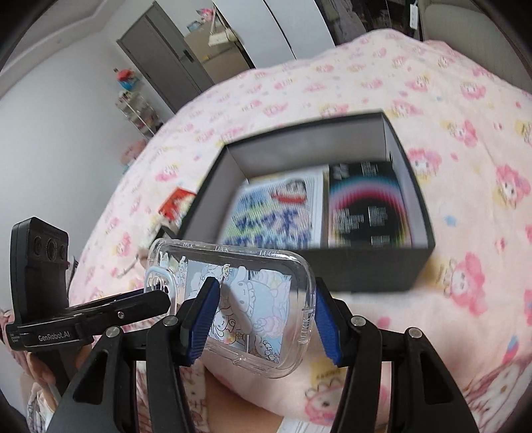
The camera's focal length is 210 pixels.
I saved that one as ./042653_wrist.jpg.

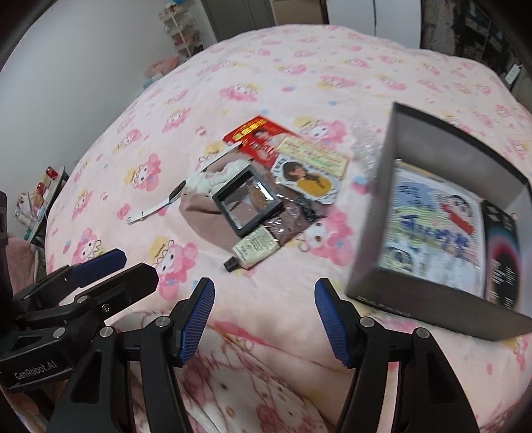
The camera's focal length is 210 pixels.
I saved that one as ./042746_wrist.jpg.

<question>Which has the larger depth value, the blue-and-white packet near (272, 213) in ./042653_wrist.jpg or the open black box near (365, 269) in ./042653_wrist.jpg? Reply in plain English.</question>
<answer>The blue-and-white packet lies farther out.</answer>
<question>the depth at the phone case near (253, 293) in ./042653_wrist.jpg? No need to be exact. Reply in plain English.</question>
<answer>14 cm.</answer>
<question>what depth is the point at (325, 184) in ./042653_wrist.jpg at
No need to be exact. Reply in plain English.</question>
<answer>Its depth is about 28 cm.</answer>
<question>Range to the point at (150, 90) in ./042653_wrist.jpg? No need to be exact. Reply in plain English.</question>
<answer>That's 205 cm.</answer>
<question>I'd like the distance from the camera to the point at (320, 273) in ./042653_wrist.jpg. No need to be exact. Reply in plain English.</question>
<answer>That's 18 cm.</answer>
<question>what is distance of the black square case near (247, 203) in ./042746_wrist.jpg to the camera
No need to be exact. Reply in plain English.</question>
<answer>Its depth is about 26 cm.</answer>
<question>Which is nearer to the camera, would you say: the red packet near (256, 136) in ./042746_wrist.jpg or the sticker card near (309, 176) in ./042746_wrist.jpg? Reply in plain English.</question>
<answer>Should be the sticker card.</answer>
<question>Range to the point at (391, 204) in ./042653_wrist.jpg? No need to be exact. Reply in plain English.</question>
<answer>Close to 22 cm.</answer>
